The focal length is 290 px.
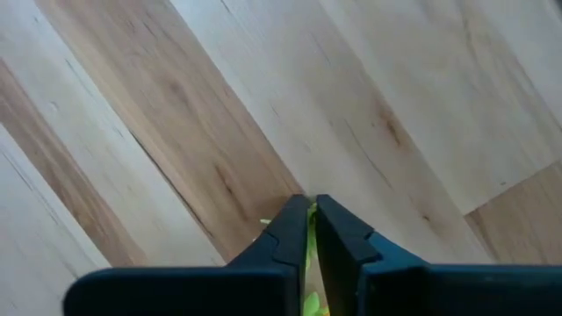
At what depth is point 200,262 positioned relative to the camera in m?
0.118

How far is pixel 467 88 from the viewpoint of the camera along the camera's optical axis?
100 millimetres

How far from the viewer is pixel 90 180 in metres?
0.117

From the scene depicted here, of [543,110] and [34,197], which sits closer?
[543,110]

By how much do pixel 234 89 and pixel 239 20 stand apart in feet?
0.082

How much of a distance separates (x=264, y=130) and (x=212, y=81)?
0.088ft

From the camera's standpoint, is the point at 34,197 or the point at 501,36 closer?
the point at 501,36

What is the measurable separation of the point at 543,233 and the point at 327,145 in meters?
0.087

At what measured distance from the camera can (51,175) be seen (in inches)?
4.68

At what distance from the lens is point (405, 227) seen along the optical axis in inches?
4.29

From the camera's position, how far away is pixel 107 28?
0.354ft

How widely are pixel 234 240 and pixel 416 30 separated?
10.4cm

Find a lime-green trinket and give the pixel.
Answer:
[310, 235]

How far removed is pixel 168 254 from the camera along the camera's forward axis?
0.119m

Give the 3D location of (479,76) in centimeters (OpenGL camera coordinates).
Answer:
(6.8, 2.9, -9.9)

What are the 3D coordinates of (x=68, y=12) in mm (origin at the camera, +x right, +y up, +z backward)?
(-84, 56, -108)

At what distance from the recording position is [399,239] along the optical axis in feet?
0.360

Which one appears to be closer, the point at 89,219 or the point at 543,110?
the point at 543,110
